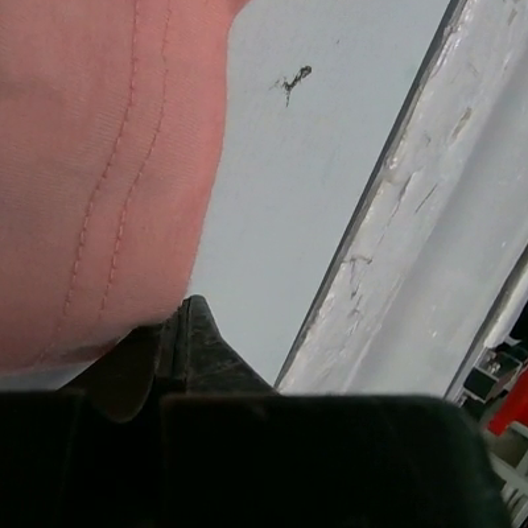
(1) Is the pink cloth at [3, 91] leftward or rightward of the gripper?
Solution: Left.
(2) distance from camera to the pink cloth? In millimeters, please. Roughly is fine.
Solution: About 76mm.
